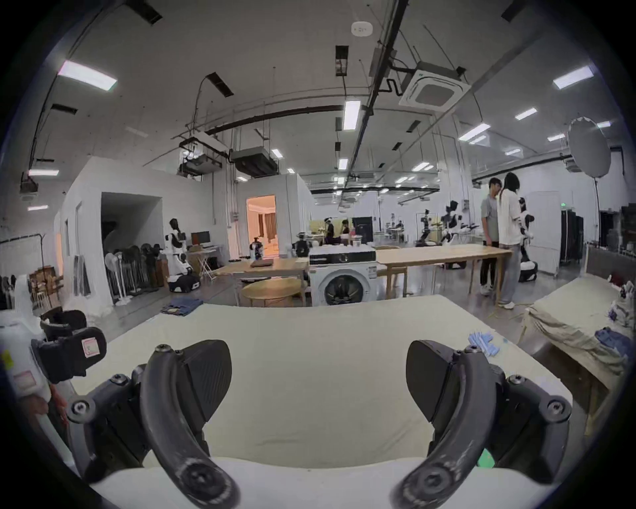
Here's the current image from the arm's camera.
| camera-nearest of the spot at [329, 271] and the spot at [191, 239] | the spot at [329, 271] |
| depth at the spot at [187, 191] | 4.73 m |
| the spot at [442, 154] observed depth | 5.05 m |
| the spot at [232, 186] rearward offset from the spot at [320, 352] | 5.29 m |
